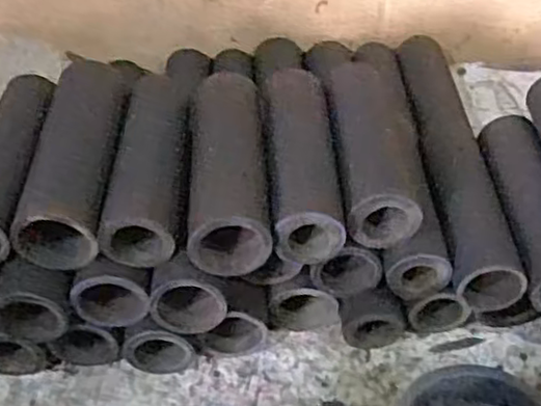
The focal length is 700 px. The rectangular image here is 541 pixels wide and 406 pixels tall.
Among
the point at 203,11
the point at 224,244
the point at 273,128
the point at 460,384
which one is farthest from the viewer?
the point at 203,11

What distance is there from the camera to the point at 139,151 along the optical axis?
54.7cm

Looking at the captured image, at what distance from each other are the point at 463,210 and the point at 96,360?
1.023 ft

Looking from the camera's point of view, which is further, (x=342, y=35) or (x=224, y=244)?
(x=342, y=35)

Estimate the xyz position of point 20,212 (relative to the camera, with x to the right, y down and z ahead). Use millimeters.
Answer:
(-169, 6, 484)

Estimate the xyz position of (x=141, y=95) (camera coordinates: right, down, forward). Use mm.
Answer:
(-108, -91, 599)

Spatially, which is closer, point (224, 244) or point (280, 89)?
point (224, 244)

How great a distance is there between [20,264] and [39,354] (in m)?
0.09

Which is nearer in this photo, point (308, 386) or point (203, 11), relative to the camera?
point (308, 386)

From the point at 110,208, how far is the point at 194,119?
0.11 meters

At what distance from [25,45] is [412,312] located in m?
0.48

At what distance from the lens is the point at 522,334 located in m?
0.57

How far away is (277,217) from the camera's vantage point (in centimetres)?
48.9

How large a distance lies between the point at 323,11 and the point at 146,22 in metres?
0.20

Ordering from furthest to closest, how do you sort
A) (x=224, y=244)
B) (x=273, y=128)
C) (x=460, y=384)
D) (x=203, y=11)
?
1. (x=203, y=11)
2. (x=273, y=128)
3. (x=224, y=244)
4. (x=460, y=384)

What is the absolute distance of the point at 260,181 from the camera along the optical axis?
1.701 ft

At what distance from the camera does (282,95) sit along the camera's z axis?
1.918 feet

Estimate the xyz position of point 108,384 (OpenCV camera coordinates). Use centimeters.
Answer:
(-12.6, 14.2, 55.3)

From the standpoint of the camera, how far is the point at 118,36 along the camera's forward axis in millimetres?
825

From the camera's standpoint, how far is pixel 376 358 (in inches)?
21.99

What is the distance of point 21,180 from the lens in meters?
0.51

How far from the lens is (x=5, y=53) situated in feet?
2.38

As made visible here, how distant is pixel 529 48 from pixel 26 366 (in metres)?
0.66
